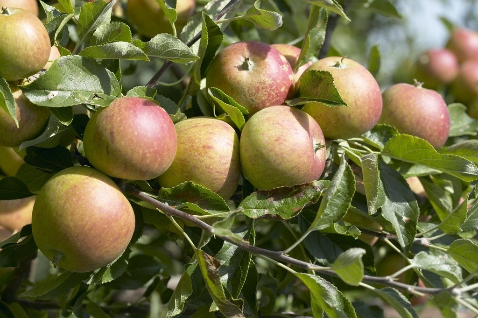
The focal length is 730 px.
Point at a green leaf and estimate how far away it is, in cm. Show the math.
Pixel: (73, 84)
Edges: (22, 88), (117, 81)
Size in the image = √((117 − 22)² + (88 − 81)²) = 95 px
Physical size ≈ 7.0 cm
Distance from the camera = focal length × physical size ÷ size in the image = 730 × 7.0 ÷ 95 = 53.8 cm
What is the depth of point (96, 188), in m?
0.522
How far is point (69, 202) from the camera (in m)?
0.514
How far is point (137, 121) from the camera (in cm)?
52.8
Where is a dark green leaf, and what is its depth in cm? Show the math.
Pixel: (282, 200)
Edges: (243, 210), (326, 187)
Size in the image = √((326 − 243)² + (210 − 187)²) = 86 px
Physical size ≈ 6.4 cm
Distance from the camera = focal length × physical size ÷ size in the image = 730 × 6.4 ÷ 86 = 54.3 cm
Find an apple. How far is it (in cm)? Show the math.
Pixel: (82, 219)
Edges: (64, 170), (98, 267)
Size in the image = √((98 − 64)² + (267 − 170)²) = 103 px
Physical size ≈ 7.4 cm
Distance from the camera = focal length × physical size ÷ size in the image = 730 × 7.4 ÷ 103 = 52.4 cm
